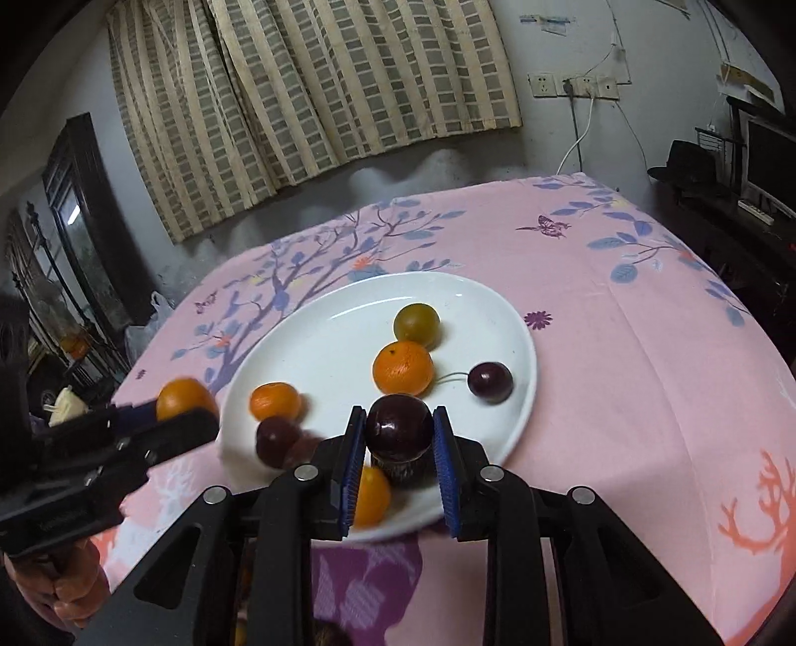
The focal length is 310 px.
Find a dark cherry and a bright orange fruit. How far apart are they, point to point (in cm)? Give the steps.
Dark cherry: at (490, 382), depth ≈ 18.2 cm
Bright orange fruit: at (402, 366), depth ≈ 20.7 cm
Difference in the image plane ≈ 5.5 cm
Depth difference = 20.7 - 18.2 = 2.5 cm
Straight-line distance = sqrt(difference in the image plane^2 + depth difference^2) = sqrt(5.5^2 + 2.5^2) = 6.0 cm
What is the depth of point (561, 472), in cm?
14.8
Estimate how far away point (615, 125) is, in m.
0.660
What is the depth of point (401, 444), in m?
0.111
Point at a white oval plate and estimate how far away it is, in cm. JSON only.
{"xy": [324, 348], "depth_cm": 29.7}
